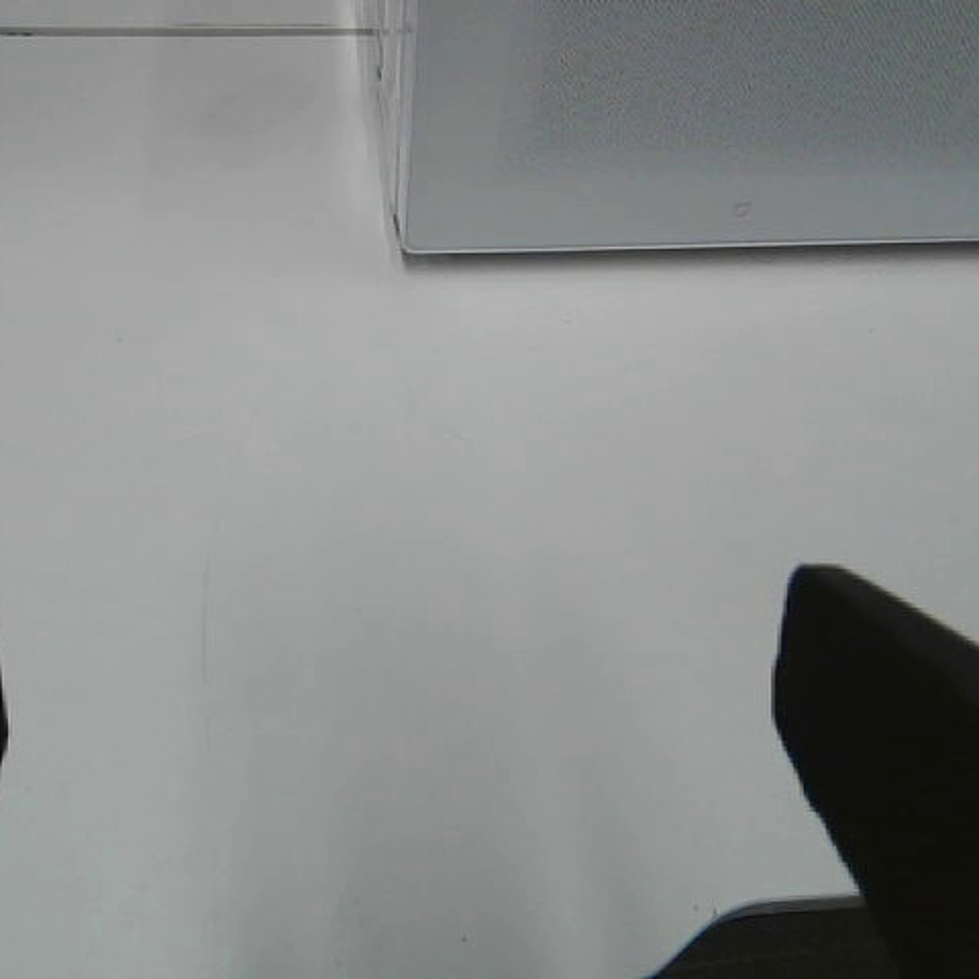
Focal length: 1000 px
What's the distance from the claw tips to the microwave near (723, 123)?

43.3 centimeters.

